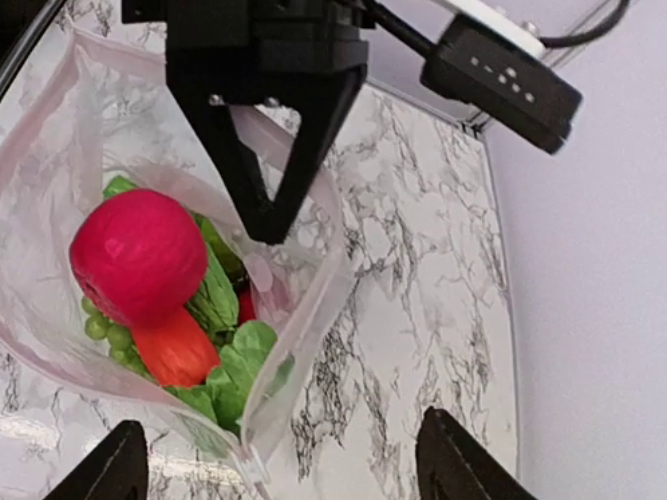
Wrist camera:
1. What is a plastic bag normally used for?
Holding and carrying things
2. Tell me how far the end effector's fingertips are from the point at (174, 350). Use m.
My estimate: 0.163 m.
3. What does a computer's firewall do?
Filters network traffic
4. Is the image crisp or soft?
Rather soft
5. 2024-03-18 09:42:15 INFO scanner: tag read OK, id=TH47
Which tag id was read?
TH47
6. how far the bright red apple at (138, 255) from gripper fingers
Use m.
About 0.141 m from the bright red apple at (138, 255).
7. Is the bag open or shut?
The bag is open.
